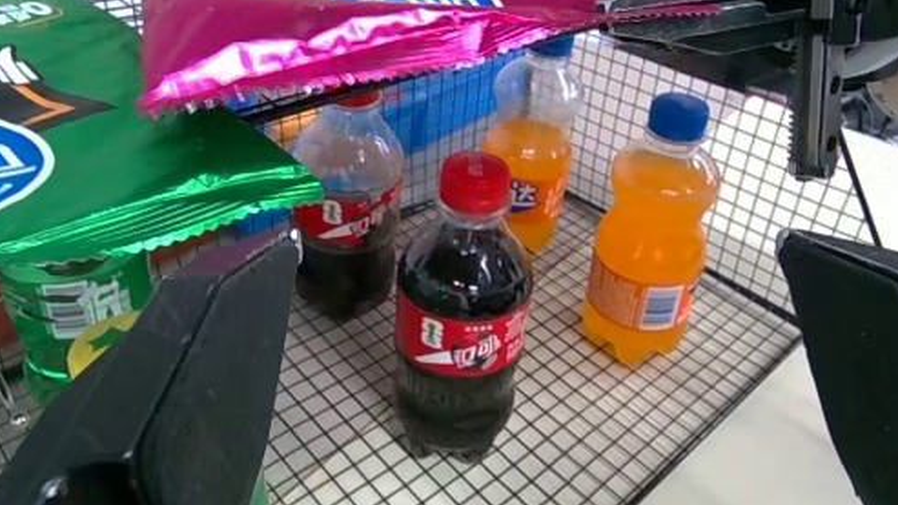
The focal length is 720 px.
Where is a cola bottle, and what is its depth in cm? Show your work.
Location: (465, 272)
Opposite edges: (398, 303), (527, 308)
Size in the image = sqrt((527 - 398)**2 + (308 - 303)**2) = 129 px
Real size ~ 5.6 cm
Distance from the camera = focal length * real size / size in the image = 720 * 5.6 / 129 = 31.3 cm
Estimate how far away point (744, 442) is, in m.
0.379
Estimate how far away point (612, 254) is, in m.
0.391
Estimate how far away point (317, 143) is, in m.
0.366
